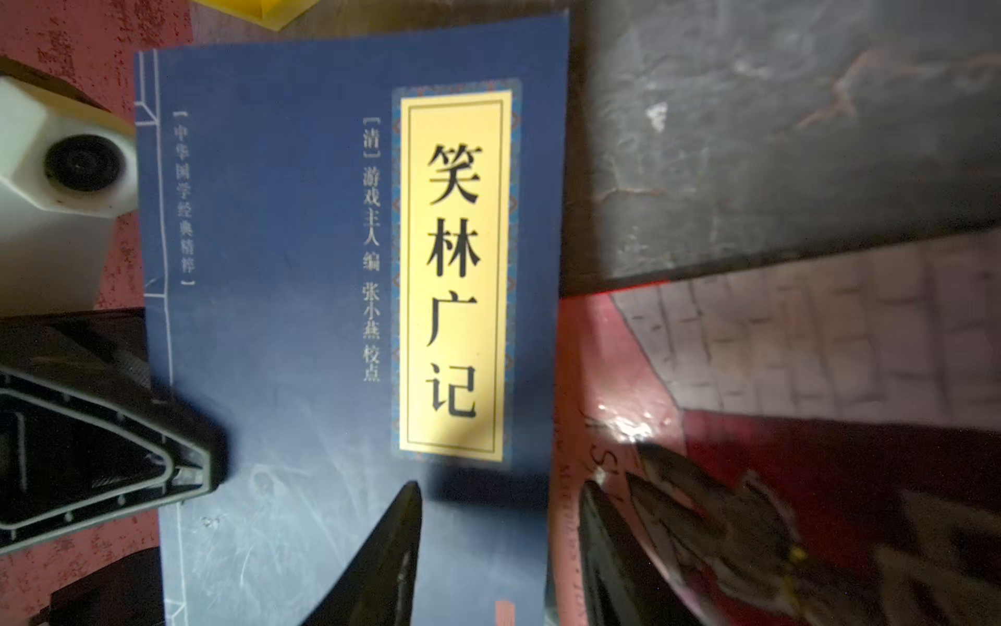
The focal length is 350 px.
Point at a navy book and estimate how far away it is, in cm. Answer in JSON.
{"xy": [352, 170], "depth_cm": 9.6}
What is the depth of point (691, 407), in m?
0.082
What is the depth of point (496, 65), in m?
0.086
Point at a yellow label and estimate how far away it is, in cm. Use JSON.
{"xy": [453, 129], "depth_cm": 8.9}
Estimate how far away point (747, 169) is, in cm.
7.4
